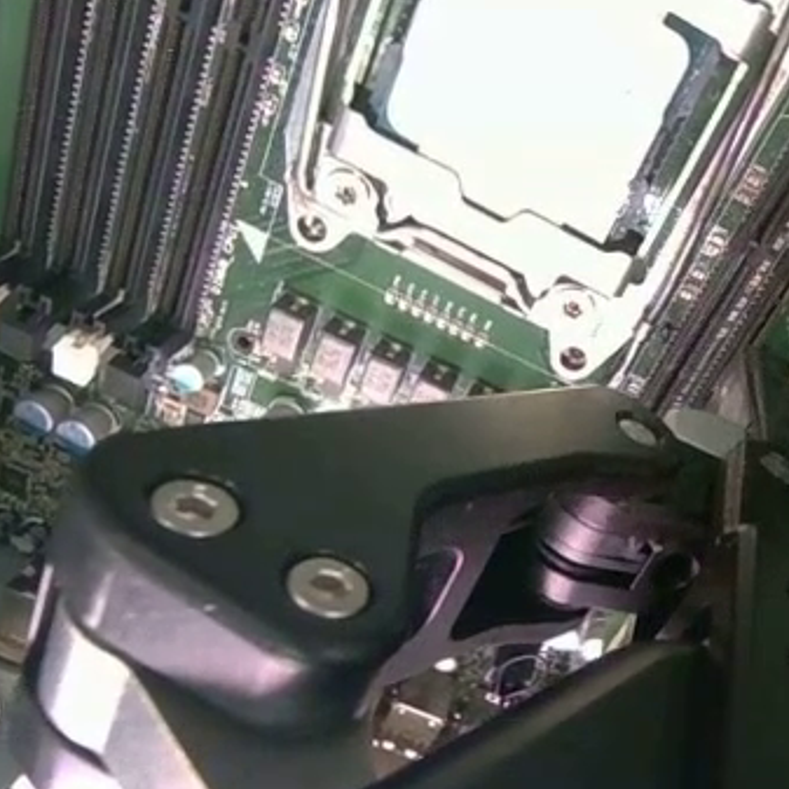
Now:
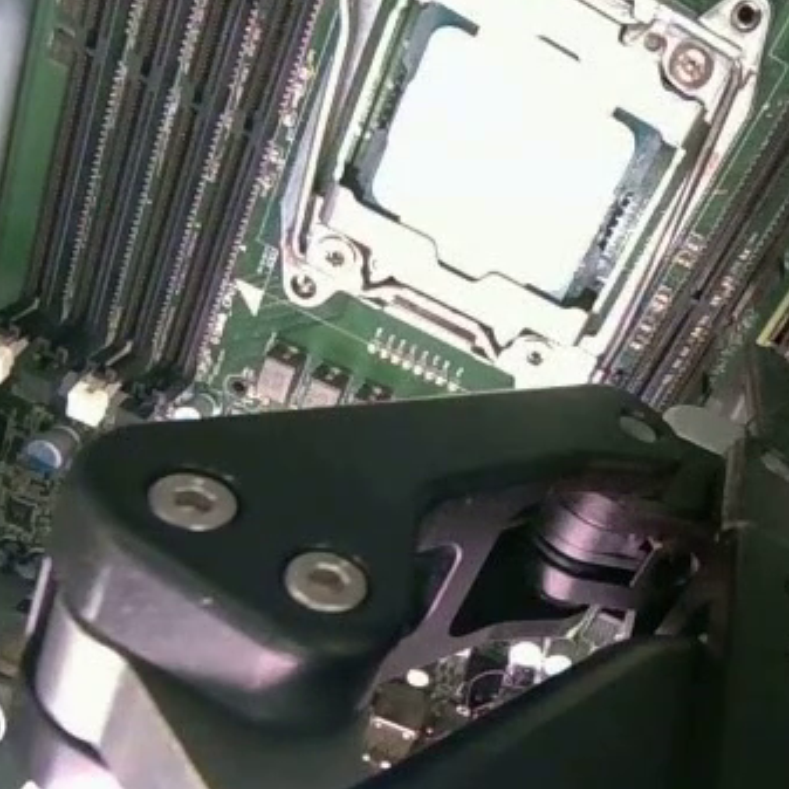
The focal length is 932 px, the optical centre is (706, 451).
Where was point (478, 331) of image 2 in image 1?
[509, 279]
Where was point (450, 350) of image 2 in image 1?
[477, 300]
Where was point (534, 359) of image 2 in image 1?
[572, 311]
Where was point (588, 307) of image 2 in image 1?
[633, 251]
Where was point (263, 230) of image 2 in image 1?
[265, 163]
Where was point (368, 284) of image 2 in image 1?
[385, 225]
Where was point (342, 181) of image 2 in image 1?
[353, 105]
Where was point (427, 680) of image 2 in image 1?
[454, 664]
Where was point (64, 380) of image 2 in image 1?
[49, 333]
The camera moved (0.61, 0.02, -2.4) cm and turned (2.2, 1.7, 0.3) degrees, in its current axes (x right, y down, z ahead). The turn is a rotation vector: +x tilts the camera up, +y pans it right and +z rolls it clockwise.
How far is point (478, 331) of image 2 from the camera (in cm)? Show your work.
In image 1: (509, 279)
Lens distortion: small
Corrected for the turn = (509, 279) rotated by (-2.2, -1.7, -0.3) degrees = (480, 316)
Parallax in y = 316 - 331 = -15 px
Pixels from centre = 316 - 451 = -135 px
Depth = (focal length * move down - pixels from centre * move ahead) / parallax = (932 * 0.02 - (-135) * (-2.4)) / (-15) = (18.64 - 324) / (-15) = -305.36 / (-15) = 20.4 cm
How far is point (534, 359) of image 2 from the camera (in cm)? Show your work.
In image 1: (572, 311)
Lens distortion: small
Corrected for the turn = (572, 311) rotated by (-2.2, -1.7, -0.3) degrees = (544, 348)
Parallax in y = 348 - 359 = -11 px
Pixels from centre = 348 - 451 = -103 px
Depth = (focal length * move down - pixels from centre * move ahead) / parallax = (932 * 0.02 - (-103) * (-2.4)) / (-11) = (18.64 - 247.2) / (-11) = -228.56 / (-11) = 20.8 cm
